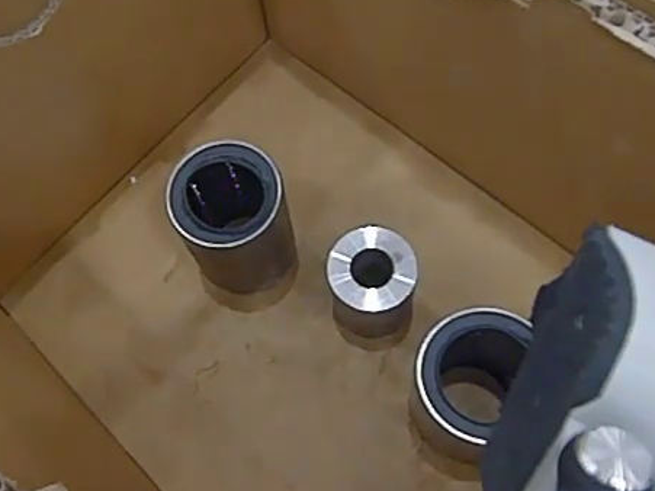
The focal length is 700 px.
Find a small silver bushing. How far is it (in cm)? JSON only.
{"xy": [472, 353], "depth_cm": 26.7}
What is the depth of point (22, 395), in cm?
27.4
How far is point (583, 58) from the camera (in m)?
0.222
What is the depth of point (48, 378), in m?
0.335
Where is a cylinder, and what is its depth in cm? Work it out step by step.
Location: (227, 205)
Edges: (176, 231), (286, 205)
Size in pixels = √((286 − 176)² + (231 − 205)²) = 113 px
Real size ≈ 4.7 cm
Distance from the camera = focal length × real size / size in pixels = 700 × 4.7 / 113 = 29.1 cm
